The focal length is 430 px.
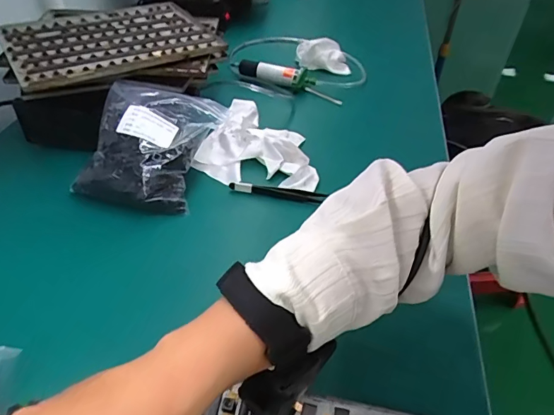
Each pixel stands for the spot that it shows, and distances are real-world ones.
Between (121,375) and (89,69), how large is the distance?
1.283ft

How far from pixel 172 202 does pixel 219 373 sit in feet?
0.853

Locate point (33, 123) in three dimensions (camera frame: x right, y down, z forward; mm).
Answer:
(-303, -105, 532)

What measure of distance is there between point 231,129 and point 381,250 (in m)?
0.352

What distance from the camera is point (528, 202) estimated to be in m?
0.225

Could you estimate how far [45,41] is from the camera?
0.541 metres

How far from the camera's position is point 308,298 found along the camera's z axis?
0.247 meters

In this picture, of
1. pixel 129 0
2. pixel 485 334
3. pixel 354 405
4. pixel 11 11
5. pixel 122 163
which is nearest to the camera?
pixel 354 405

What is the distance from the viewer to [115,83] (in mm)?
506

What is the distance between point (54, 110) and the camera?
524 mm

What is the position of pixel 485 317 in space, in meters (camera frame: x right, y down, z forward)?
(0.241, 0.127, 0.493)

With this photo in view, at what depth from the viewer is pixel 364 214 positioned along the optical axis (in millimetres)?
257

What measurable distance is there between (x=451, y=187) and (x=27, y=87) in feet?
1.465

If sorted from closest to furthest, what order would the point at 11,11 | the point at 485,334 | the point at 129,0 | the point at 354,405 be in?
the point at 354,405 → the point at 485,334 → the point at 11,11 → the point at 129,0

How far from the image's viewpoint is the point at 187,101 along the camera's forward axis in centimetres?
51.3

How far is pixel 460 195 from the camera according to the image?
25.2cm

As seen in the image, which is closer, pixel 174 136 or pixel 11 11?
pixel 174 136

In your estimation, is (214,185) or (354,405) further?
(214,185)

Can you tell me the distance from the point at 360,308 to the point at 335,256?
1.52 inches

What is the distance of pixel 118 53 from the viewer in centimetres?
53.1

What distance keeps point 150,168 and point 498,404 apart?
0.483 metres

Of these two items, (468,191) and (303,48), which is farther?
(303,48)

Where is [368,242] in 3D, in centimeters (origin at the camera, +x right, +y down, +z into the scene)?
(5.5, 2.1, 25.8)
